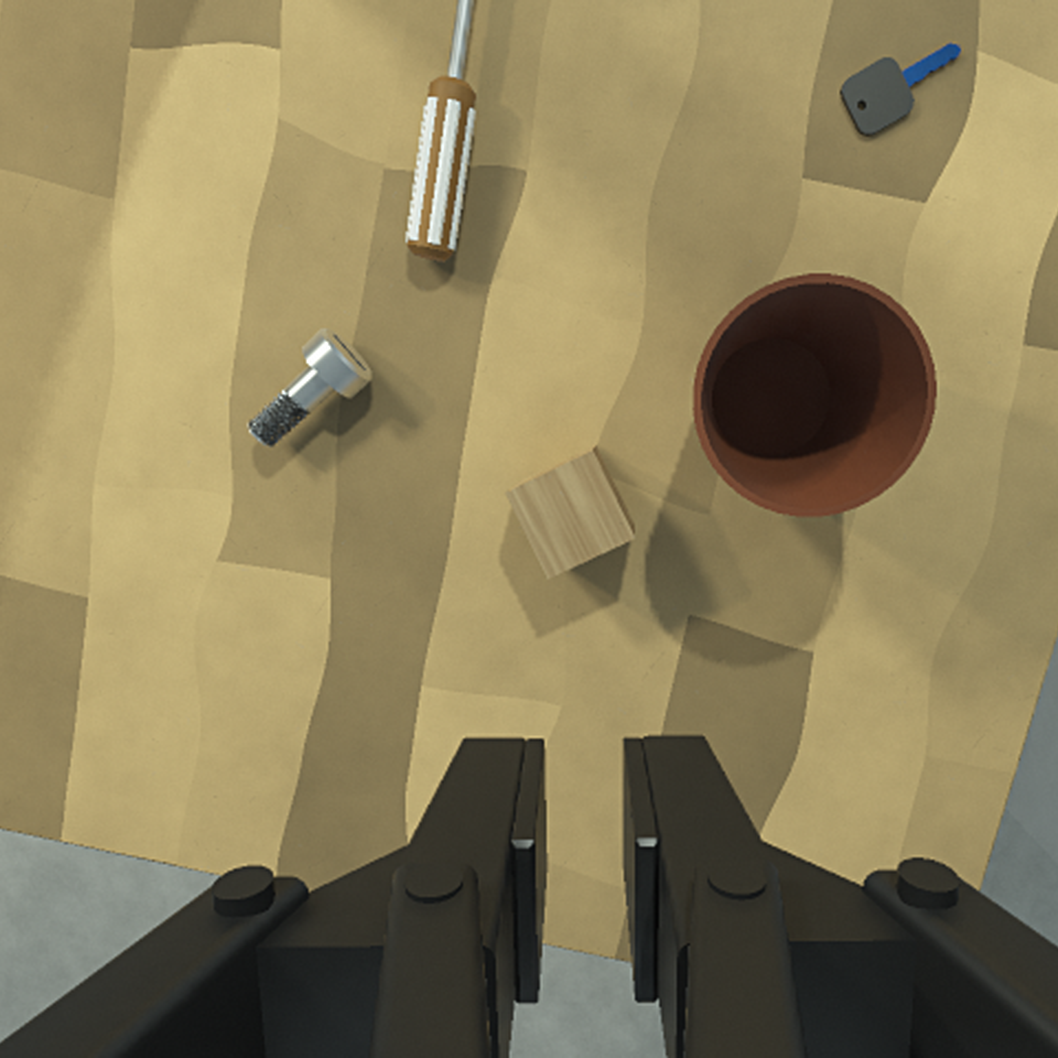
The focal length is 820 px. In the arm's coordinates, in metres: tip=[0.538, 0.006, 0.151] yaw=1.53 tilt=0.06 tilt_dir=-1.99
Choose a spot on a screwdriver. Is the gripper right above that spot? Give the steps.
Screwdriver: pixel (444, 153)
Going straight down, the gripper lands at: (613, 513)
Offset right in the image: about -0.070 m
Offset up in the image: about 0.151 m
Image right, in the arm's axes = (cos(yaw), sin(yaw)) = (cos(1.53), sin(1.53)) = (0.041, 0.999)
Image up, in the arm's axes = (-sin(yaw), cos(yaw)) = (-0.999, 0.041)
Move = offset right * image right + offset up * image up = -0.070 * (0.041, 0.999) + 0.151 * (-0.999, 0.041) = (-0.154, -0.064) m
Goal = tip + move = (0.538, 0.006) + (-0.154, -0.064) = (0.384, -0.058) m
Distance to move = sqrt((-0.154)^2 + (-0.064)^2) = 0.167 m
Lined up (within 0.02 m)? 0.167 >= 0.02, so no
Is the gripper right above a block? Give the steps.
Block: pixel (571, 512)
Going straight down, the gripper lands at: (613, 513)
Offset right in the image: about -0.018 m
Offset up in the image: about 0.000 m
Image right, in the arm's axes = (cos(yaw), sin(yaw)) = (cos(1.53), sin(1.53)) = (0.041, 0.999)
Image up, in the arm's axes = (-sin(yaw), cos(yaw)) = (-0.999, 0.041)
Move = offset right * image right + offset up * image up = -0.018 * (0.041, 0.999) + 0.000 * (-0.999, 0.041) = (-0.001, -0.018) m
Goal = tip + move = (0.538, 0.006) + (-0.001, -0.018) = (0.537, -0.012) m
Distance to move = sqrt((-0.001)^2 + (-0.018)^2) = 0.018 m
Lined up (within 0.02 m)? 0.018 < 0.02, so yes
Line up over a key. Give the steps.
Key: pixel (889, 89)
Going straight down, the gripper lands at: (613, 513)
Offset right in the image: about 0.119 m
Offset up in the image: about 0.177 m
Image right, in the arm's axes = (cos(yaw), sin(yaw)) = (cos(1.53), sin(1.53)) = (0.041, 0.999)
Image up, in the arm's axes = (-sin(yaw), cos(yaw)) = (-0.999, 0.041)
Move = offset right * image right + offset up * image up = 0.119 * (0.041, 0.999) + 0.177 * (-0.999, 0.041) = (-0.172, 0.126) m
Goal = tip + move = (0.538, 0.006) + (-0.172, 0.126) = (0.366, 0.132) m
Distance to move = sqrt((-0.172)^2 + 0.126^2) = 0.213 m
Lined up already (within 0.02 m)? 0.213 >= 0.02, so no
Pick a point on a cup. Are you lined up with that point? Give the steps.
Cup: pixel (814, 395)
Going straight down, the gripper lands at: (613, 513)
Offset right in the image: about 0.091 m
Offset up in the image: about 0.048 m
Image right, in the arm's axes = (cos(yaw), sin(yaw)) = (cos(1.53), sin(1.53)) = (0.041, 0.999)
Image up, in the arm's axes = (-sin(yaw), cos(yaw)) = (-0.999, 0.041)
Move = offset right * image right + offset up * image up = 0.091 * (0.041, 0.999) + 0.048 * (-0.999, 0.041) = (-0.044, 0.093) m
Goal = tip + move = (0.538, 0.006) + (-0.044, 0.093) = (0.494, 0.099) m
Distance to move = sqrt((-0.044)^2 + 0.093^2) = 0.103 m
Lined up (within 0.02 m)? 0.103 >= 0.02, so no
